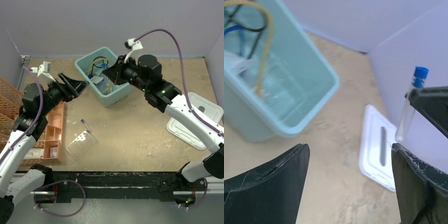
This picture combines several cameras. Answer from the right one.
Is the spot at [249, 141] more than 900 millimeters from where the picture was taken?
No.
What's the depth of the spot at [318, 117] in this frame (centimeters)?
Depth: 59.2 centimeters.
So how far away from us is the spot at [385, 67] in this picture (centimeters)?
Roughly 92.1 centimeters from the viewpoint.
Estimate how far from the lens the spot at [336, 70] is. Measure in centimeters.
74.4 centimeters from the camera.
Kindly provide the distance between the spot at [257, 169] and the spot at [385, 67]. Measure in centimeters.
About 90.1 centimeters.
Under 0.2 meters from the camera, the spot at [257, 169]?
Yes.
